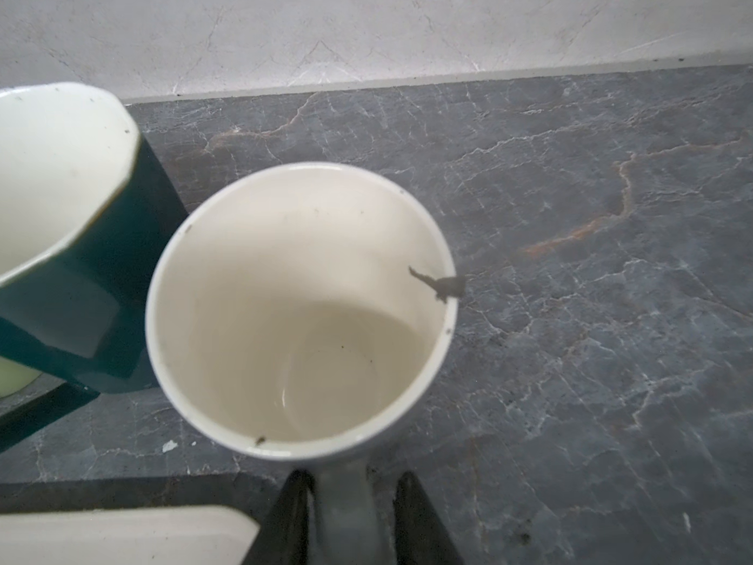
- gripper line to the dark green mug, vertical (wrist cam): Up by 1.9 inches.
- TCP delta to the handle at 351,539: Left by 0.1 inches, down by 0.1 inches, back by 0.4 inches.
- the dark green mug side-to-side offset relative to the gripper: Left by 5.0 inches.
- the dark green mug approach depth from the fingertips: 2.7 inches.
